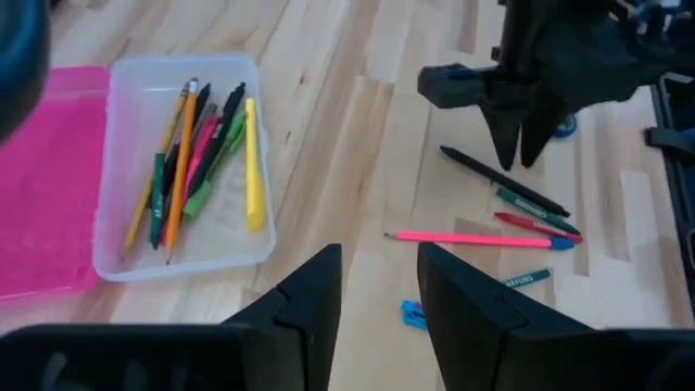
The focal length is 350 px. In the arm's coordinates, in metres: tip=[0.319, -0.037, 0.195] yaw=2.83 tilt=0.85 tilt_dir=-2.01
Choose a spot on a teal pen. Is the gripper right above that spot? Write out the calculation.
Teal pen: at (505, 194)
Spot straight below the gripper: (330, 339)
Error right in the image ≈ 0.172 m
Error up in the image ≈ 0.136 m
Image right, in the arm's axes = (cos(yaw), sin(yaw)) = (cos(2.83), sin(2.83)) = (-0.952, 0.307)
Image up, in the arm's axes = (-sin(yaw), cos(yaw)) = (-0.307, -0.952)
Move = error right * image right + error up * image up = 0.172 * (-0.952, 0.307) + 0.136 * (-0.307, -0.952) = (-0.205, -0.077) m
Goal = tip + move = (0.319, -0.037) + (-0.205, -0.077) = (0.114, -0.114) m
Length of the move = sqrt((-0.205)^2 + (-0.077)^2) = 0.219 m
Lined up (within 0.02 m)? 0.219 >= 0.02, so no
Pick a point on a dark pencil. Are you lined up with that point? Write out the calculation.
Dark pencil: at (452, 152)
Spot straight below the gripper: (330, 339)
Error right in the image ≈ 0.122 m
Error up in the image ≈ 0.182 m
Image right, in the arm's axes = (cos(yaw), sin(yaw)) = (cos(2.83), sin(2.83)) = (-0.952, 0.307)
Image up, in the arm's axes = (-sin(yaw), cos(yaw)) = (-0.307, -0.952)
Move = error right * image right + error up * image up = 0.122 * (-0.952, 0.307) + 0.182 * (-0.307, -0.952) = (-0.172, -0.136) m
Goal = tip + move = (0.319, -0.037) + (-0.172, -0.136) = (0.147, -0.173) m
Length of the move = sqrt((-0.172)^2 + (-0.136)^2) = 0.219 m
Lined up (within 0.02 m)? 0.219 >= 0.02, so no
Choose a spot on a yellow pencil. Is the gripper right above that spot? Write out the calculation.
Yellow pencil: at (128, 242)
Spot straight below the gripper: (330, 339)
Error right in the image ≈ -0.168 m
Error up in the image ≈ 0.070 m
Image right, in the arm's axes = (cos(yaw), sin(yaw)) = (cos(2.83), sin(2.83)) = (-0.952, 0.307)
Image up, in the arm's axes = (-sin(yaw), cos(yaw)) = (-0.307, -0.952)
Move = error right * image right + error up * image up = -0.168 * (-0.952, 0.307) + 0.070 * (-0.307, -0.952) = (0.138, -0.118) m
Goal = tip + move = (0.319, -0.037) + (0.138, -0.118) = (0.457, -0.155) m
Length of the move = sqrt(0.138^2 + (-0.118)^2) = 0.182 m
Lined up (within 0.02 m)? 0.182 >= 0.02, so no
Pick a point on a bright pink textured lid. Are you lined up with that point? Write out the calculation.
Bright pink textured lid: at (51, 151)
Spot straight below the gripper: (330, 339)
Error right in the image ≈ -0.263 m
Error up in the image ≈ 0.158 m
Image right, in the arm's axes = (cos(yaw), sin(yaw)) = (cos(2.83), sin(2.83)) = (-0.952, 0.307)
Image up, in the arm's axes = (-sin(yaw), cos(yaw)) = (-0.307, -0.952)
Move = error right * image right + error up * image up = -0.263 * (-0.952, 0.307) + 0.158 * (-0.307, -0.952) = (0.202, -0.231) m
Goal = tip + move = (0.319, -0.037) + (0.202, -0.231) = (0.521, -0.268) m
Length of the move = sqrt(0.202^2 + (-0.231)^2) = 0.307 m
Lined up (within 0.02 m)? 0.307 >= 0.02, so no
